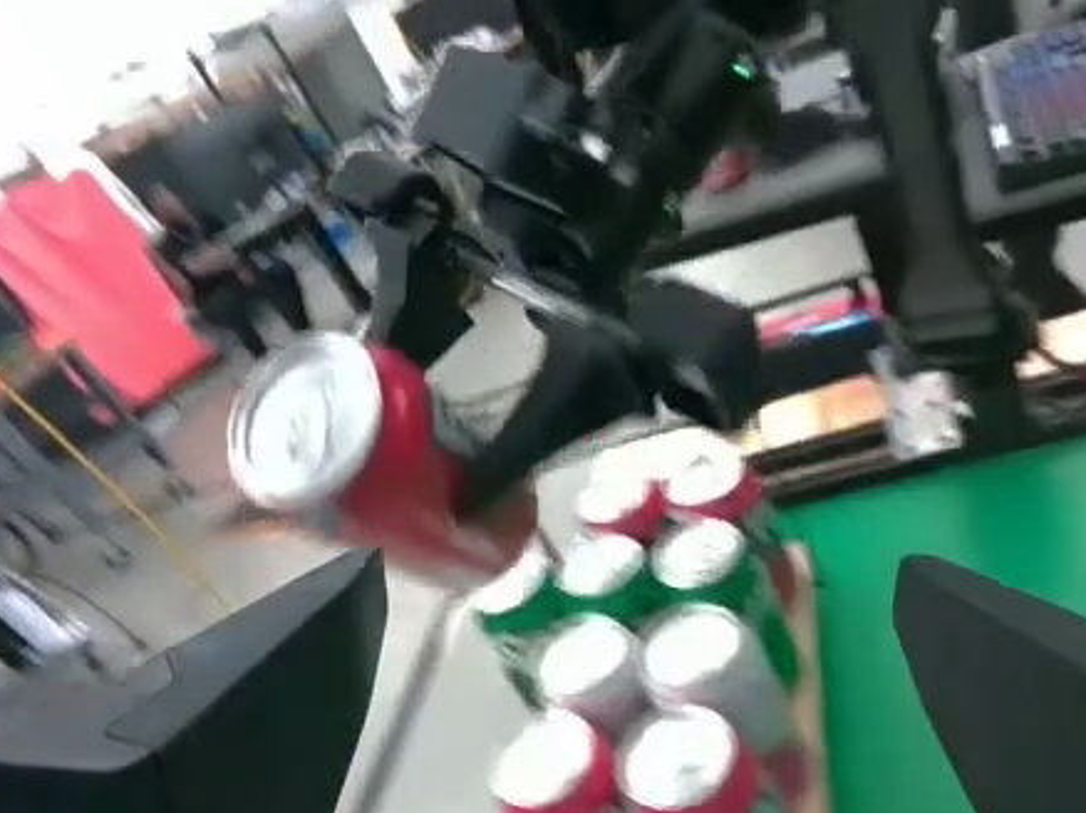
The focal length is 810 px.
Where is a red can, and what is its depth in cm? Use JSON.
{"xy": [350, 447], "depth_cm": 23.1}
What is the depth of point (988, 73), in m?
1.066
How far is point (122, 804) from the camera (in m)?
0.054
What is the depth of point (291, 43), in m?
4.716
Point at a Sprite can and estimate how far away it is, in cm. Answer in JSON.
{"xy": [521, 608], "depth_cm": 51.6}
